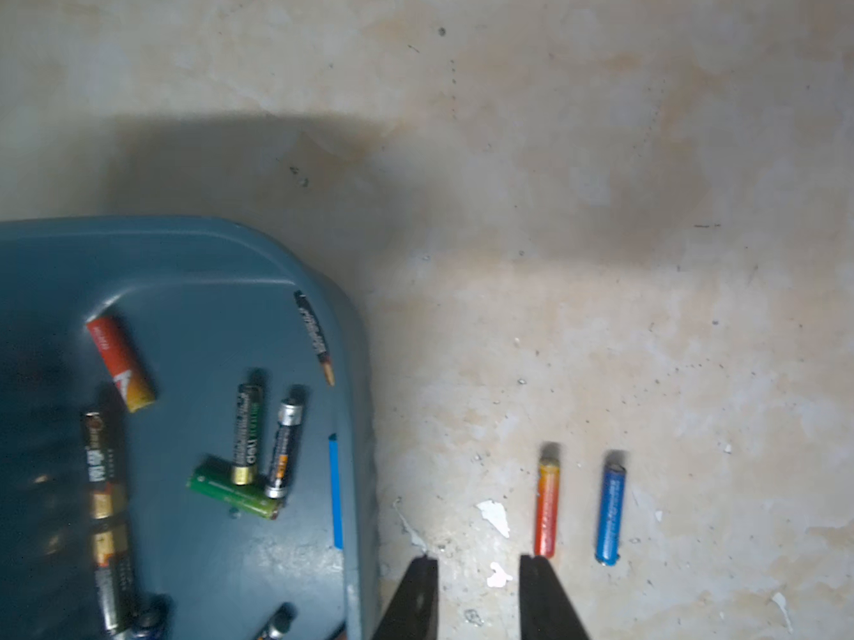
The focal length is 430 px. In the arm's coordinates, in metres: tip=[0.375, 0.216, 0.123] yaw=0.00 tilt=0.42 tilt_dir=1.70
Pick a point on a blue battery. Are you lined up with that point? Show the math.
Blue battery: pixel (614, 475)
Where the gripper would land: (472, 441)
Error right in the picture ≈ 0.065 m
Error up in the picture ≈ -0.011 m
Picture right, in the arm's axes = (cos(yaw), sin(yaw)) = (cos(0.00), sin(0.00)) = (1.000, 0.000)
Picture up, in the arm's axes = (-sin(yaw), cos(yaw)) = (0.000, 1.000)
Move = error right · picture right + error up · picture up = 0.065 · (1.000, 0.000) + (-0.011) · (0.000, 1.000) = (0.065, -0.011) m
Target = tip + move = (0.375, 0.216) + (0.065, -0.011) = (0.440, 0.205) m
Distance to move = √(0.065² + (-0.011)²) = 0.066 m
Lined up (within 0.02 m)? 0.066 ≥ 0.02, so no
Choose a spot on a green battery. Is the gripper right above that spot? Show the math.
Green battery: pixel (205, 482)
Where the gripper would land: (472, 441)
Error right in the picture ≈ -0.123 m
Error up in the picture ≈ -0.017 m
Picture right, in the arm's axes = (cos(yaw), sin(yaw)) = (cos(0.00), sin(0.00)) = (1.000, 0.000)
Picture up, in the arm's axes = (-sin(yaw), cos(yaw)) = (0.000, 1.000)
Move = error right · picture right + error up · picture up = -0.123 · (1.000, 0.000) + (-0.017) · (0.000, 1.000) = (-0.123, -0.017) m
Target = tip + move = (0.375, 0.216) + (-0.123, -0.017) = (0.252, 0.199) m
Distance to move = √((-0.123)² + (-0.017)²) = 0.124 m
Lined up (within 0.02 m)? 0.124 ≥ 0.02, so no
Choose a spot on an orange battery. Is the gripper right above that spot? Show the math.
Orange battery: pixel (116, 352)
Where the gripper would land: (472, 441)
Error right in the picture ≈ -0.162 m
Error up in the picture ≈ 0.039 m
Picture right, in the arm's axes = (cos(yaw), sin(yaw)) = (cos(0.00), sin(0.00)) = (1.000, 0.000)
Picture up, in the arm's axes = (-sin(yaw), cos(yaw)) = (0.000, 1.000)
Move = error right · picture right + error up · picture up = -0.162 · (1.000, 0.000) + 0.039 · (0.000, 1.000) = (-0.162, 0.039) m
Target = tip + move = (0.375, 0.216) + (-0.162, 0.039) = (0.213, 0.255) m
Distance to move = √((-0.162)² + 0.039²) = 0.167 m
Lined up (within 0.02 m)? 0.167 ≥ 0.02, so no
